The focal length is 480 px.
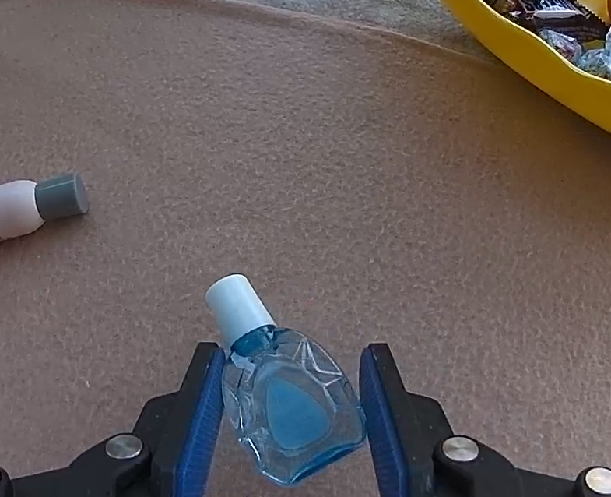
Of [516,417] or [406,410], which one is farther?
[516,417]

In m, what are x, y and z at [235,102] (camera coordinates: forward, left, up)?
(0.192, 0.029, 0.061)

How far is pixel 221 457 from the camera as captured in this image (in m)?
0.133

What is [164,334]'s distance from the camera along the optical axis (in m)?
0.148

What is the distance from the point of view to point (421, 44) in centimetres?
21.4

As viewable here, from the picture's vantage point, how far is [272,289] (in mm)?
157

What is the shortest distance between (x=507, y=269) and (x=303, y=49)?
132 millimetres

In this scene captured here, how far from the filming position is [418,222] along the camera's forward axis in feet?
0.562

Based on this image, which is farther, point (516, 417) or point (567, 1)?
point (567, 1)

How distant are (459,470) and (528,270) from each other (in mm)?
113

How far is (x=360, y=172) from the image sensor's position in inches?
7.06

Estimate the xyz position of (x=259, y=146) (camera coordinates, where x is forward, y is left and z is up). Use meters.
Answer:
(0.183, 0.018, 0.040)

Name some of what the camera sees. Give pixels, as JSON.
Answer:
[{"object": "yellow dish", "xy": [585, 66]}, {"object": "small clear blue bottle", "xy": [289, 401]}]

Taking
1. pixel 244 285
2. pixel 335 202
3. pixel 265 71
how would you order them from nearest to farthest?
pixel 244 285
pixel 335 202
pixel 265 71

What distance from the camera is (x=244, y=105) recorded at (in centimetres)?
19.1

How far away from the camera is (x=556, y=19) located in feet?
0.673

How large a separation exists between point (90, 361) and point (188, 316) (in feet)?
0.120
